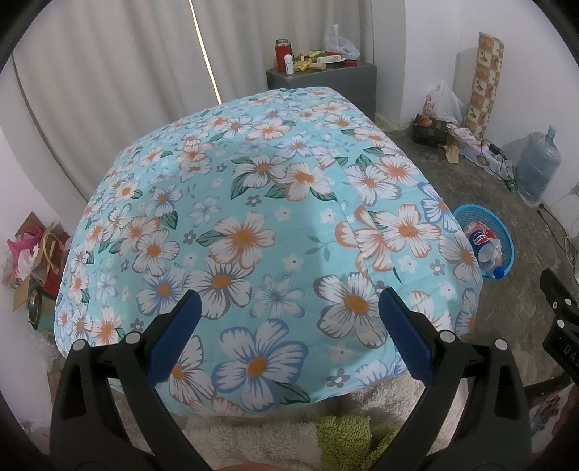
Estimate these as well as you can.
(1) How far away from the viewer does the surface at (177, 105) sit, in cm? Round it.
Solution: 92cm
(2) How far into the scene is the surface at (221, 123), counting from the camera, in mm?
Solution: 395mm
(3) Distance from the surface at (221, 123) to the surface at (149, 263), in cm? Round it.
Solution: 31cm
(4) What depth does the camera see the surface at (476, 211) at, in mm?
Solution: 524mm
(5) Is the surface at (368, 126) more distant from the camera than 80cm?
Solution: no
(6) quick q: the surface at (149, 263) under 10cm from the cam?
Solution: no
